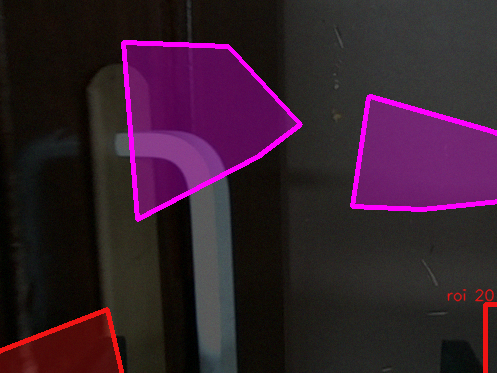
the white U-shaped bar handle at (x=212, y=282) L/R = left
